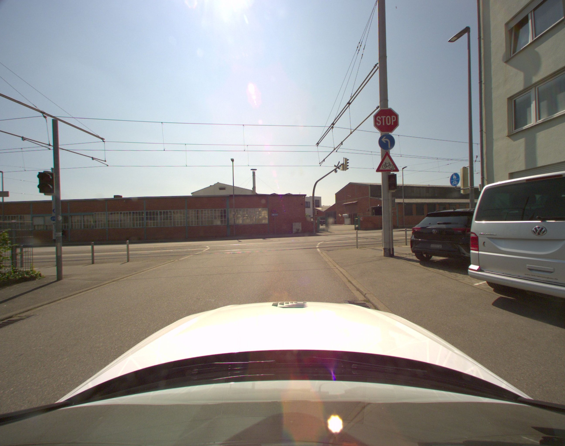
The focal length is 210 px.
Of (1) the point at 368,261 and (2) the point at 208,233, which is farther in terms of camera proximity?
(2) the point at 208,233

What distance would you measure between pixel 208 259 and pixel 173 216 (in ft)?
69.4

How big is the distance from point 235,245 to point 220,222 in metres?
14.2

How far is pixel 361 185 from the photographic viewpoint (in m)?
41.1

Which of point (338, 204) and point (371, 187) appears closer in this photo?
point (371, 187)

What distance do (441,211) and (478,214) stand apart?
2.73 meters

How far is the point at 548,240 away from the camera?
2.78 metres

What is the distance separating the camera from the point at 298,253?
9365 mm

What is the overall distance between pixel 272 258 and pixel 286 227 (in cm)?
1959

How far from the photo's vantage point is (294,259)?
7.83 metres

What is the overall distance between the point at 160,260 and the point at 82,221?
27.6m

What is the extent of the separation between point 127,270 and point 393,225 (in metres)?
33.6

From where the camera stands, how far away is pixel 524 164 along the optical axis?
24.2 feet

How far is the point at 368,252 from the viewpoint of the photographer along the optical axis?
8525mm

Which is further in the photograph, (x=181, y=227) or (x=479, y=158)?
(x=181, y=227)

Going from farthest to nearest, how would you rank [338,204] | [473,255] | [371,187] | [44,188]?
[338,204], [371,187], [44,188], [473,255]

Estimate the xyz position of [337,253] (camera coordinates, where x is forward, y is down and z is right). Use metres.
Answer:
(8.87, 1.32, 2.15)

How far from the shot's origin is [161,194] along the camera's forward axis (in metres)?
25.9

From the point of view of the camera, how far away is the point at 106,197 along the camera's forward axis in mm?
26257

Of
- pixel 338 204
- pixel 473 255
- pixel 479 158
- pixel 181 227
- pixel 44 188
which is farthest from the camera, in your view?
pixel 338 204

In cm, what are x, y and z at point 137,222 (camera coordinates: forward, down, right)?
(2601, 12, -1836)

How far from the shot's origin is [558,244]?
106 inches

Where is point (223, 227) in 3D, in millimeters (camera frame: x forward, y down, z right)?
(26473, 655, -7862)
